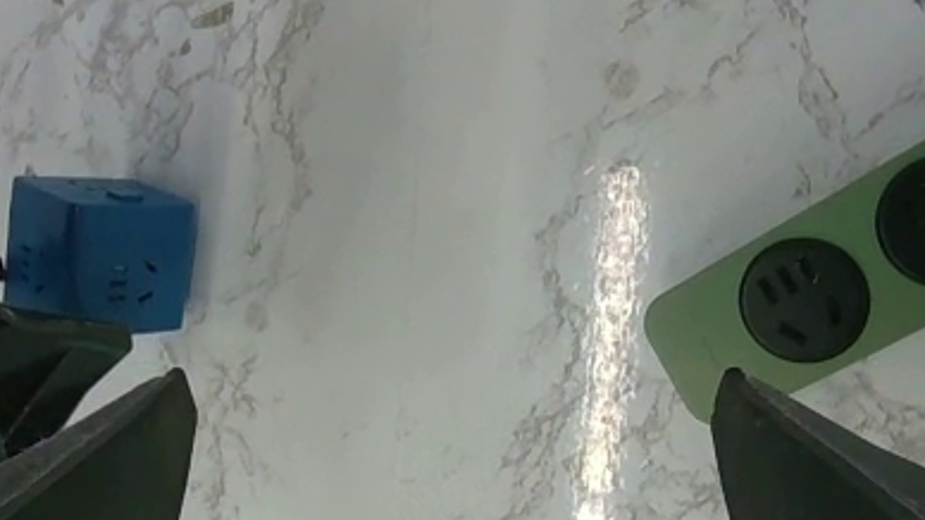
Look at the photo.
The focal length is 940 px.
### In a frame centered on the green power strip with image x pointing right, is the x coordinate of the cube at (x=98, y=249) negative or positive?
(A) negative
(B) positive
A

### Counting objects from the left edge of the photo, would the cube at (x=98, y=249) be counted before the green power strip?
(A) no
(B) yes
B

### Using screen coordinates where y increases downward, is the dy needed to move a cursor from the cube at (x=98, y=249) to the green power strip positive or negative?
(A) positive
(B) negative
A

